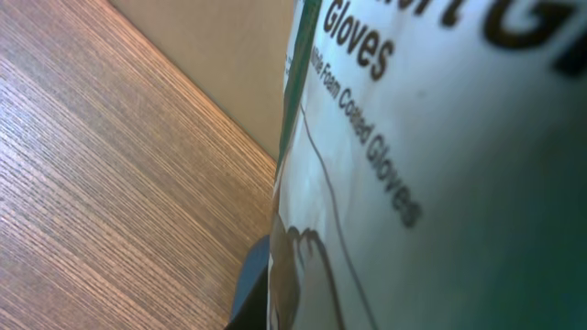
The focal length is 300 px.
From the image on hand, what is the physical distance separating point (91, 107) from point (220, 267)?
16.2cm

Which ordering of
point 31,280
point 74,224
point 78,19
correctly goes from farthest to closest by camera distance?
1. point 78,19
2. point 74,224
3. point 31,280

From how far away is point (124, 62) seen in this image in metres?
0.258

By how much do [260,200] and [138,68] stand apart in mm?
161

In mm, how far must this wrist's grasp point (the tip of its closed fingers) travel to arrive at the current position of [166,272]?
160

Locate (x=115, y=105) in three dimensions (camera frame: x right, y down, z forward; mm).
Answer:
(-143, -48, 241)

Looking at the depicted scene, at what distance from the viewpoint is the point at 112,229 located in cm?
21.0

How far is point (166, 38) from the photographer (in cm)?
26.6

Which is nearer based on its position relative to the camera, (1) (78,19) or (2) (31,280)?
(2) (31,280)

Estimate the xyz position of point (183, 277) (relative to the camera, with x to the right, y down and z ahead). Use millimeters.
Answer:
(-80, 85, 223)

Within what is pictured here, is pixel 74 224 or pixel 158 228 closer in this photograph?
pixel 74 224

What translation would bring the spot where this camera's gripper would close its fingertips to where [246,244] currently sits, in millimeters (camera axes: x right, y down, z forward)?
(-38, 34, 162)

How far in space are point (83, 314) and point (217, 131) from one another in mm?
169

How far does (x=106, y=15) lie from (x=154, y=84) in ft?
0.251

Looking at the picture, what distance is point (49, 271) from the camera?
185 millimetres

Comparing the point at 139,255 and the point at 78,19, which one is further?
the point at 78,19

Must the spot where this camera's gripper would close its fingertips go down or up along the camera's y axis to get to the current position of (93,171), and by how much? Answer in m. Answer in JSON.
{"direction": "up", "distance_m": 0.029}

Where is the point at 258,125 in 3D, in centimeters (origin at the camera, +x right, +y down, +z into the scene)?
(-3.1, -3.7, 28.3)

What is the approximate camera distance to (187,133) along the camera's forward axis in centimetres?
26.5

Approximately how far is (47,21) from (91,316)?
0.749 feet

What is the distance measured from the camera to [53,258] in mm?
188

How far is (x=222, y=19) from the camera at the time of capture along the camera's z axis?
0.222m

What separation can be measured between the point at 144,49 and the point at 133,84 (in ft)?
0.132

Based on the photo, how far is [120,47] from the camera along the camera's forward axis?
0.261 metres

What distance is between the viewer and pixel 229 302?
233 mm

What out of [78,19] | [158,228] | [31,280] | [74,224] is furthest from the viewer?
[78,19]
